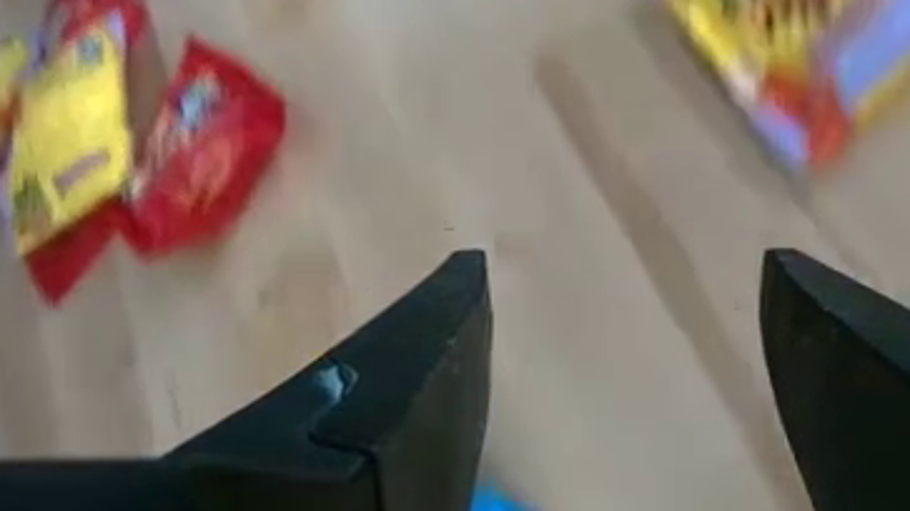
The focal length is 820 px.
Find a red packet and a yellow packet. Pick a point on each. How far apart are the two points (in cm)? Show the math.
Red packet: pixel (214, 139), depth ≈ 28.8 cm
Yellow packet: pixel (68, 169), depth ≈ 29.7 cm
Difference across the image ≈ 5.9 cm
Depth difference = 29.7 − 28.8 = 0.9 cm
Total distance = √(difference across the image² + depth difference²) = √(5.9² + 0.9²) = 6.0 cm
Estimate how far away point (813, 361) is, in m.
0.09
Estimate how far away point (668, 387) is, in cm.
21.1
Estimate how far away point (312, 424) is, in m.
0.06
